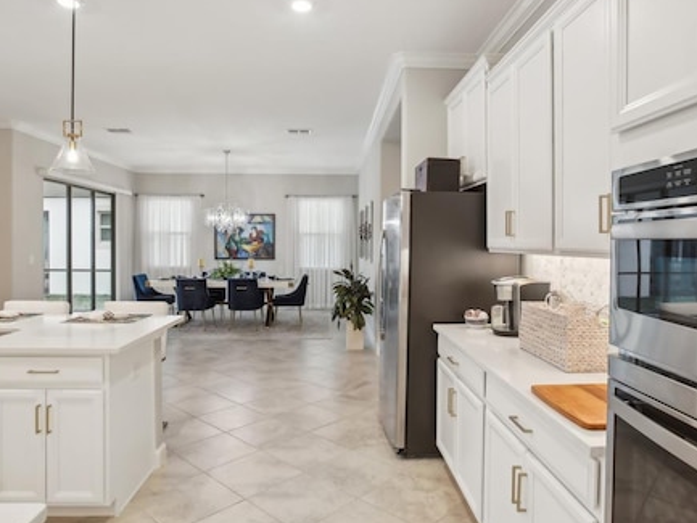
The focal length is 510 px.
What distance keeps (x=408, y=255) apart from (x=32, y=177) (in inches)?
219

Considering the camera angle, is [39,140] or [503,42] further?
[39,140]

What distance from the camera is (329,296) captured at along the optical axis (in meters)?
10.3

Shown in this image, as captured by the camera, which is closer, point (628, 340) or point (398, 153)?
point (628, 340)

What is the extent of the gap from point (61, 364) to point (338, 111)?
4005 millimetres

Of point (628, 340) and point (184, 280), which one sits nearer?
point (628, 340)

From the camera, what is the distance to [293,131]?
664cm

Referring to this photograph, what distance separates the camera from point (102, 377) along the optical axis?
2.52 meters

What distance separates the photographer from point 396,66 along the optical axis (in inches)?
160

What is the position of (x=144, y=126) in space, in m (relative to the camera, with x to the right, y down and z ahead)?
(-2.59, -1.71, 6.41)

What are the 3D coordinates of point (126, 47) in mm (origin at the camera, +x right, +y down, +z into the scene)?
(-1667, -1608, 3778)

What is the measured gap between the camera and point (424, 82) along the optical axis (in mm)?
4004

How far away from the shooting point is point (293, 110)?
5.59 m

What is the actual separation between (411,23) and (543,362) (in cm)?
233

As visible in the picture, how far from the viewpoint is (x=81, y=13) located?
3.21m

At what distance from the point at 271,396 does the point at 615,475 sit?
3.71m

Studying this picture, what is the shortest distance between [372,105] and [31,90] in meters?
3.36

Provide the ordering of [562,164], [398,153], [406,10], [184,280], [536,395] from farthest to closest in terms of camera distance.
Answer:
[184,280]
[398,153]
[406,10]
[562,164]
[536,395]

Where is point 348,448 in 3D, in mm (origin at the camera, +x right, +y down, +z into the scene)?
(-1, 1248, 3494)

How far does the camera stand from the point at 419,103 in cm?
401

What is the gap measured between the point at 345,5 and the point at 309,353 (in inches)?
168

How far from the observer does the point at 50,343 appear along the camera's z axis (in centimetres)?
256

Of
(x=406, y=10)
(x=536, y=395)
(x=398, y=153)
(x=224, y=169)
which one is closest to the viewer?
(x=536, y=395)
